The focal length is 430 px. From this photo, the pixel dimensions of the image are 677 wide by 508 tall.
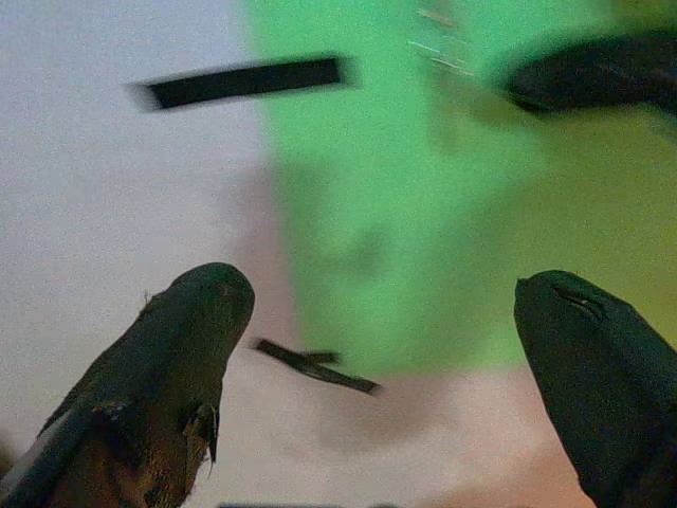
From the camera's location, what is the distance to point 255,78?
0.764 feet

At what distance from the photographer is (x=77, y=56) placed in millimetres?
220

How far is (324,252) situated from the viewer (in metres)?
0.294

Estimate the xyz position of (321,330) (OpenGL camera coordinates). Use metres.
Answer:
(-0.016, -0.059, -0.332)

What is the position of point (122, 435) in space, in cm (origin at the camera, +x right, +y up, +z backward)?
(-2.9, -2.4, -5.6)

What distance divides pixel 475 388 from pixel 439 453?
101 millimetres

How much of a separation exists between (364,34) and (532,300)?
0.180 metres

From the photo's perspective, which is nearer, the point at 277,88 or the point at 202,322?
the point at 202,322

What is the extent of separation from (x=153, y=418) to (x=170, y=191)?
0.227m

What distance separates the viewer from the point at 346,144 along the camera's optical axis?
254 mm

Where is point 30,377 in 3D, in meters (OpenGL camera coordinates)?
(-0.249, -0.099, -0.343)

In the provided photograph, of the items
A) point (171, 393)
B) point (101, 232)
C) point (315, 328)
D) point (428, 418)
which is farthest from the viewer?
point (428, 418)

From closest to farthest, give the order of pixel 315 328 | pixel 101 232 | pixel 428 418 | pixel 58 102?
pixel 58 102, pixel 101 232, pixel 315 328, pixel 428 418

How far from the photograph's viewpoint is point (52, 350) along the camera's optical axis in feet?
1.081

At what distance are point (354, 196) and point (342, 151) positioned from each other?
3.0 cm

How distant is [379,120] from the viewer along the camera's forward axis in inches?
9.69

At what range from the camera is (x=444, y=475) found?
0.457m

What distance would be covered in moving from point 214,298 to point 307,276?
0.727 ft

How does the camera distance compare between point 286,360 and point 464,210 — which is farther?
point 286,360

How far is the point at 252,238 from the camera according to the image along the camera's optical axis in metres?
0.286

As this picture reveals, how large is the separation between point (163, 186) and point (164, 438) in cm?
22.6

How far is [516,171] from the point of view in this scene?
263mm

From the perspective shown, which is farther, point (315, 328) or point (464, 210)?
point (315, 328)
